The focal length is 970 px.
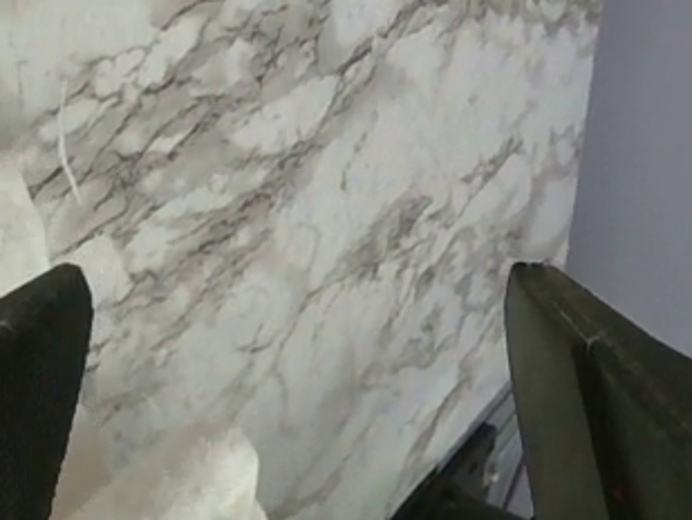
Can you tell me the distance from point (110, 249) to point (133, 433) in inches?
3.04

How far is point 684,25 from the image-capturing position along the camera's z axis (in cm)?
76.4

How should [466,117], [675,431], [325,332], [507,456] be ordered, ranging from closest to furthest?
[675,431] → [325,332] → [466,117] → [507,456]

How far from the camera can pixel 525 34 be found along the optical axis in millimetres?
617

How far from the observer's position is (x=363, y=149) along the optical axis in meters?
0.465

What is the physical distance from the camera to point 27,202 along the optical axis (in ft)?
0.933

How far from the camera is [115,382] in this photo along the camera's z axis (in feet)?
1.135

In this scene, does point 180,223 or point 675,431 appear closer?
point 675,431

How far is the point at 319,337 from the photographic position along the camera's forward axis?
0.475 meters

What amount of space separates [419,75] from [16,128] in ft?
0.872

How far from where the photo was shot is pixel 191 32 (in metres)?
0.329

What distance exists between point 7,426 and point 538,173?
0.636 m

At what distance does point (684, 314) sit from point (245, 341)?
55.8 cm

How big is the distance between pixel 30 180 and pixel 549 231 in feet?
1.827

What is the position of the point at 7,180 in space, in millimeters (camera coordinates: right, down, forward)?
(-96, -23, 275)

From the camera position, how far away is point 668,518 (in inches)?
3.23

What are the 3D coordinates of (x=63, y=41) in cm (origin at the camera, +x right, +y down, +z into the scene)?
(-8.3, -6.4, 28.0)

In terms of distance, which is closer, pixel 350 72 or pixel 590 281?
pixel 350 72

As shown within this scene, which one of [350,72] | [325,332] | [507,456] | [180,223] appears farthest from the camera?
[507,456]

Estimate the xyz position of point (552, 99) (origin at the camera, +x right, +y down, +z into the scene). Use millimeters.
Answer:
(150, -117, 701)

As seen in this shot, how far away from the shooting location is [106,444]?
0.351m

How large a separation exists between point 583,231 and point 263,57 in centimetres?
56.3
